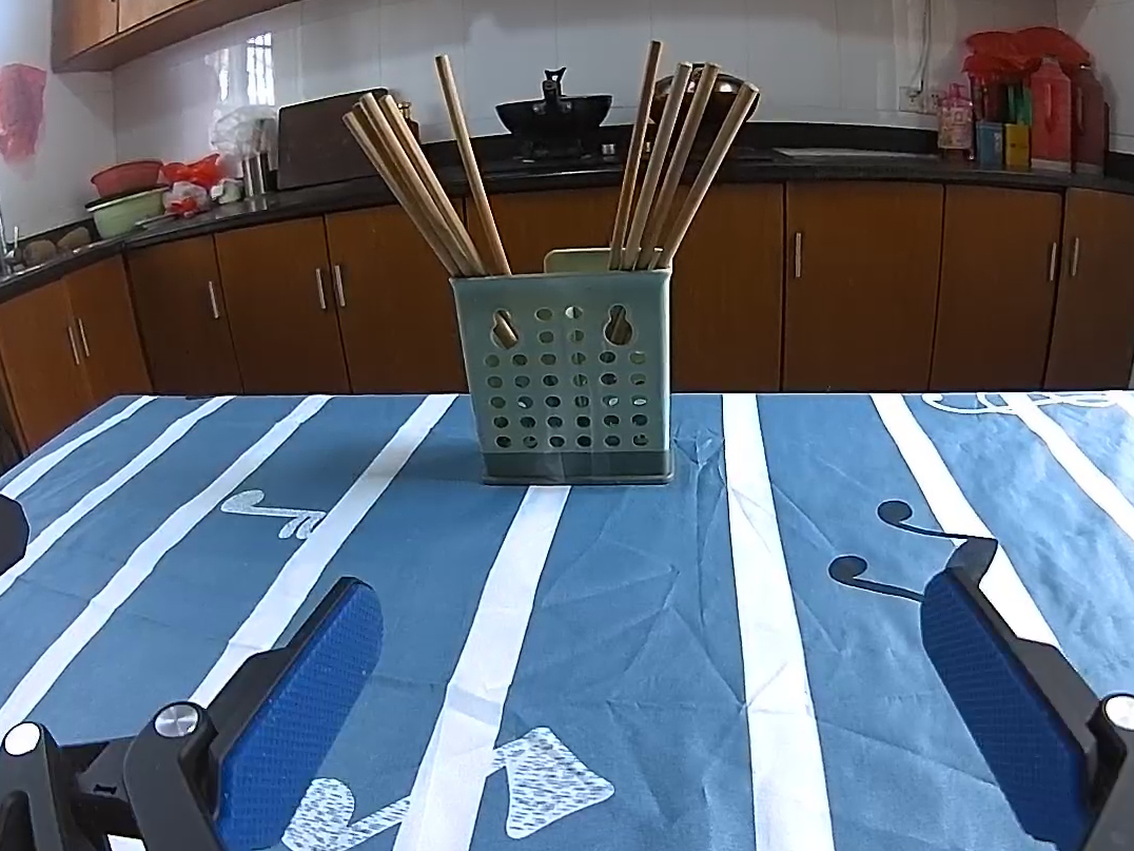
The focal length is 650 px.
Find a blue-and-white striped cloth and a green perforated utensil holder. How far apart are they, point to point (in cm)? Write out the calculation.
Blue-and-white striped cloth: at (651, 794), depth ≈ 21.3 cm
Green perforated utensil holder: at (563, 351), depth ≈ 39.4 cm
Gap in the image plane ≈ 18.5 cm
Depth gap = 39.4 - 21.3 = 18.1 cm
Total distance = √(gap in the image plane² + depth gap²) = √(18.5² + 18.1²) = 25.9 cm
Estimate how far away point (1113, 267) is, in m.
1.52
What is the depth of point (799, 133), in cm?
193.1
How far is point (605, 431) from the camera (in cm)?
41.8
